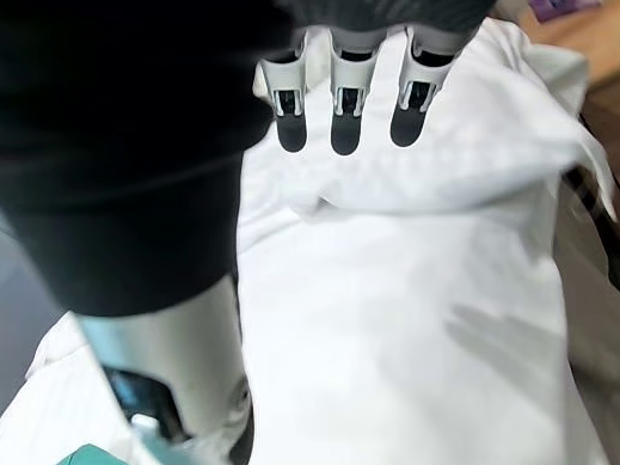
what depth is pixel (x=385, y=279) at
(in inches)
9.4 in
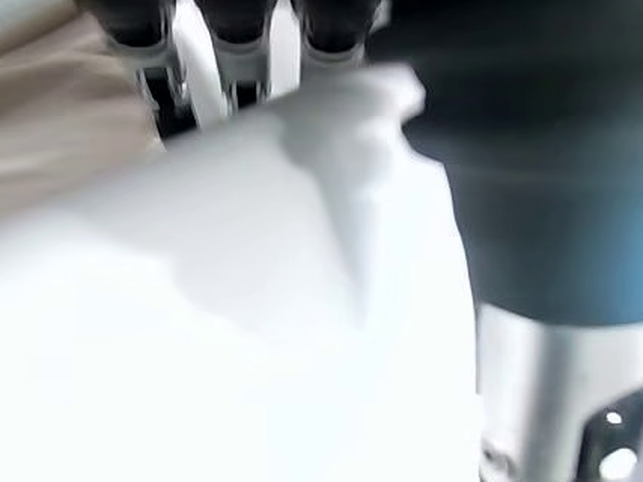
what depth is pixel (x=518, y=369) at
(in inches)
2.9 in
